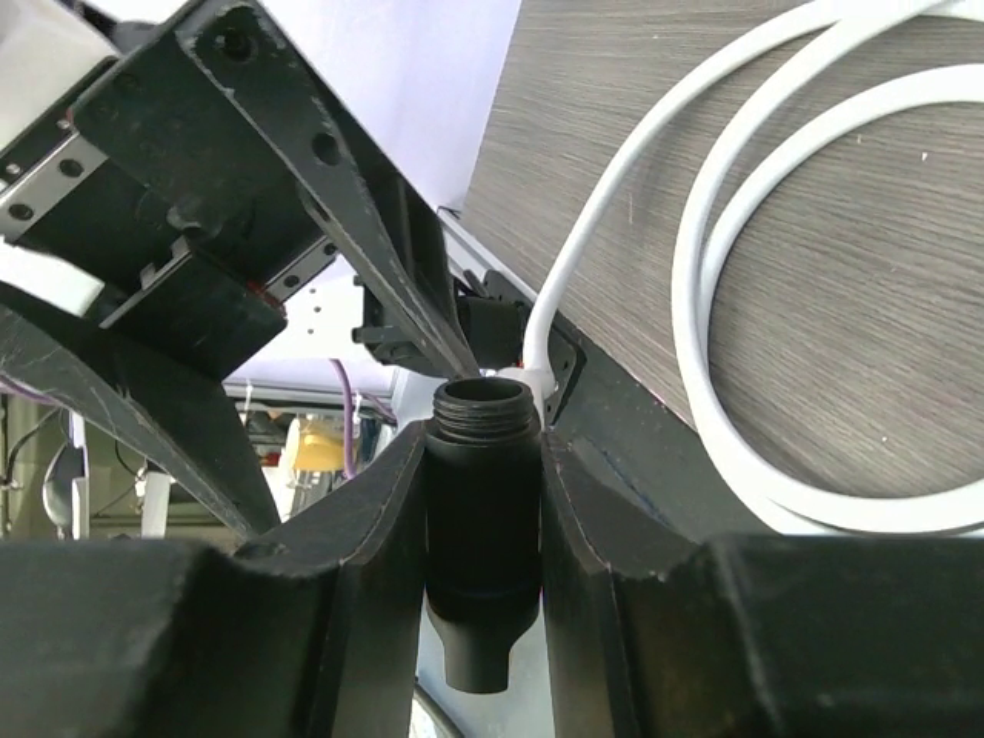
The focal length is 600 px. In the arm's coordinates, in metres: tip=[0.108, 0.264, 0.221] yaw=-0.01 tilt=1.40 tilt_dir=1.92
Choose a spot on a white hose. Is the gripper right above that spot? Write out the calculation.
White hose: at (787, 503)
Going straight down, the gripper lands at: (951, 484)
Gap right in the picture ≈ -0.060 m
Gap up in the picture ≈ -0.005 m
Picture right, in the arm's axes = (cos(yaw), sin(yaw)) = (cos(-0.01), sin(-0.01)) = (1.000, -0.010)
Picture up, in the arm's axes = (-sin(yaw), cos(yaw)) = (0.010, 1.000)
Move = gap right × picture right + gap up × picture up = -0.060 × (1.000, -0.010) + (-0.005) × (0.010, 1.000) = (-0.060, -0.004) m
Goal = tip + move = (0.108, 0.264) + (-0.060, -0.004) = (0.048, 0.260) m
Length of the move = √((-0.060)² + (-0.004)²) = 0.060 m
Lined up (within 0.02 m)? 0.060 ≥ 0.02, so no
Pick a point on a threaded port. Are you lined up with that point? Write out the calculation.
Threaded port: at (489, 408)
Going straight down, the gripper lands at: (951, 484)
Gap right in the picture ≈ 0.034 m, ignoring height (the point only appears left of the landing spot because of the viewpoint)
Gap up in the picture ≈ -0.001 m
Picture right, in the arm's axes = (cos(yaw), sin(yaw)) = (cos(-0.01), sin(-0.01)) = (1.000, -0.010)
Picture up, in the arm's axes = (-sin(yaw), cos(yaw)) = (0.010, 1.000)
Move = gap right × picture right + gap up × picture up = 0.034 × (1.000, -0.010) + (-0.001) × (0.010, 1.000) = (0.034, -0.001) m
Goal = tip + move = (0.108, 0.264) + (0.034, -0.001) = (0.142, 0.263) m
Length of the move = √(0.034² + (-0.001)²) = 0.034 m
Lined up (within 0.02 m)? 0.034 ≥ 0.02, so no
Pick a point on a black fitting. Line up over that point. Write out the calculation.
Black fitting: at (483, 469)
Going straight down, the gripper lands at: (951, 484)
Gap right in the picture ≈ 0.031 m, ignoring height (the point only appears left of the landing spot because of the viewpoint)
Gap up in the picture ≈ -0.012 m, ignoring height (the point only appears above the landing spot because of the viewpoint)
Picture right, in the arm's axes = (cos(yaw), sin(yaw)) = (cos(-0.01), sin(-0.01)) = (1.000, -0.010)
Picture up, in the arm's axes = (-sin(yaw), cos(yaw)) = (0.010, 1.000)
Move = gap right × picture right + gap up × picture up = 0.031 × (1.000, -0.010) + (-0.012) × (0.010, 1.000) = (0.031, -0.012) m
Goal = tip + move = (0.108, 0.264) + (0.031, -0.012) = (0.139, 0.252) m
Length of the move = √(0.031² + (-0.012)²) = 0.033 m
Already lined up (within 0.02 m)? 0.033 ≥ 0.02, so no
